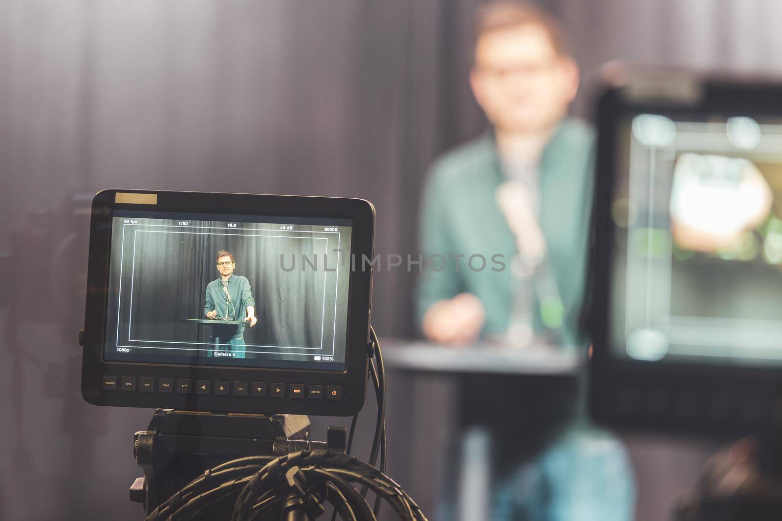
Q: how long is the monitor screen seen at [228, 290]
In inches, please.
A: 6.2 inches
Q: 5 inches of clearance, enough for the camera monitor seen at [229, 302]? Return a boolean.
A: false
Q: Checking: how far is the monitor screen seen at [228, 290] from my camera right now in inches?
A: 21.4 inches
